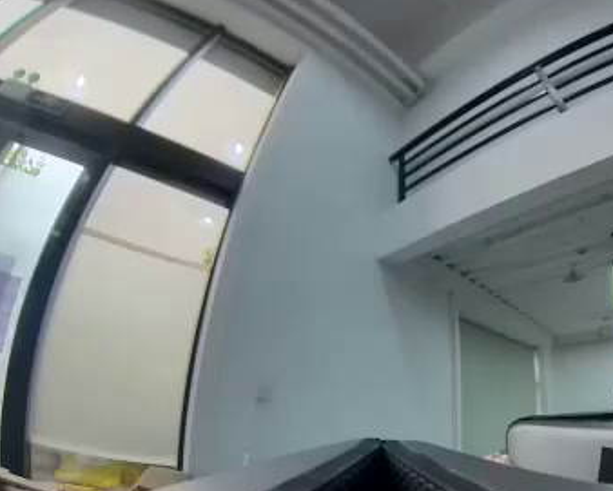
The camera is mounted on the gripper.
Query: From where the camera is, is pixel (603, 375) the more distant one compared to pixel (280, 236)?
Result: Yes.
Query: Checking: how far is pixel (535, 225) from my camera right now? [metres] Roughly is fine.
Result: Pixel (535, 225) sits about 1.7 m away.
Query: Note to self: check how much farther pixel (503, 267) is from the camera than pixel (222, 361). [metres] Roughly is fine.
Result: 1.0 m behind.
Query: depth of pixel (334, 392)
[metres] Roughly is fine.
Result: Around 1.6 m.
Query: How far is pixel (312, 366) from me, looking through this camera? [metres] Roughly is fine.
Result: 1.6 m.
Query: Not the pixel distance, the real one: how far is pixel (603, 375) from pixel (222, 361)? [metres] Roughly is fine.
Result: Looks like 6.7 m.
